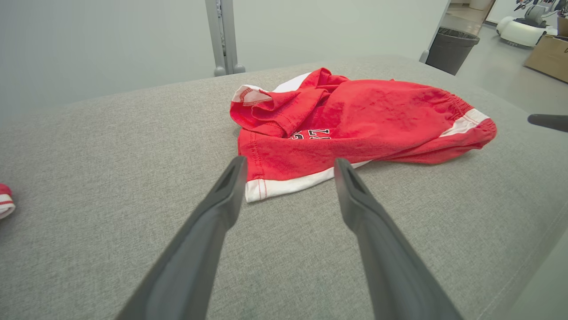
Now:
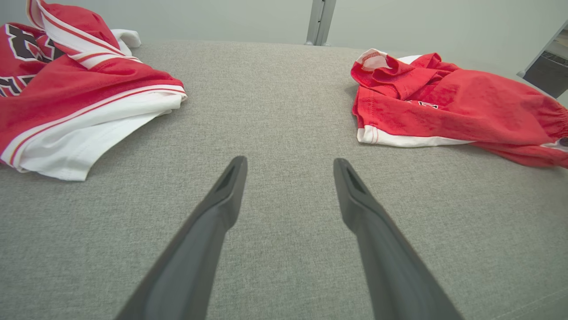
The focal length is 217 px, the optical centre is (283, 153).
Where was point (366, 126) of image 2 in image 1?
[249, 182]
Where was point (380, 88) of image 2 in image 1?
[263, 128]
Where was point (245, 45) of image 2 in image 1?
[118, 99]
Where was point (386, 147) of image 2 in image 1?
[280, 198]
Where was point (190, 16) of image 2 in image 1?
[71, 68]
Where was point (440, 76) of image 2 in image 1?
[329, 93]
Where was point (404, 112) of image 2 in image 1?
[290, 151]
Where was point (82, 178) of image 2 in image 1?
out of view
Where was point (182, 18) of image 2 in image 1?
[62, 73]
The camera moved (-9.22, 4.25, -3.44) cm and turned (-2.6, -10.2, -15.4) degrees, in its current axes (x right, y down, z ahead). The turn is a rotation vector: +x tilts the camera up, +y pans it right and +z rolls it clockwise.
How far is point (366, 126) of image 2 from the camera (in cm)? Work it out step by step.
In image 1: (249, 182)
Lens distortion: small
With the camera's turn undone = (249, 182) rotated by (2.6, 10.2, 15.4) degrees = (282, 167)
Parallax in x = 282 - 366 = -84 px
Pixels from centre = 282 - 283 = -1 px
Depth = (focal length * move right - pixels from centre * move ahead) / parallax = (217 * (-9.22) - (-1) * (-3.44)) / (-84) = (-2000.74 - 3.44) / (-84) = -2004.18 / (-84) = 23.9 cm
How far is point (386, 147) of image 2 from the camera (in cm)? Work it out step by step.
In image 1: (280, 198)
Lens distortion: small
With the camera's turn undone = (280, 198) rotated by (2.6, 10.2, 15.4) degrees = (308, 191)
Parallax in x = 308 - 386 = -78 px
Pixels from centre = 308 - 283 = 25 px
Depth = (focal length * move right - pixels from centre * move ahead) / parallax = (217 * (-9.22) - 25 * (-3.44)) / (-78) = (-2000.74 - (-86)) / (-78) = -1914.74 / (-78) = 24.5 cm
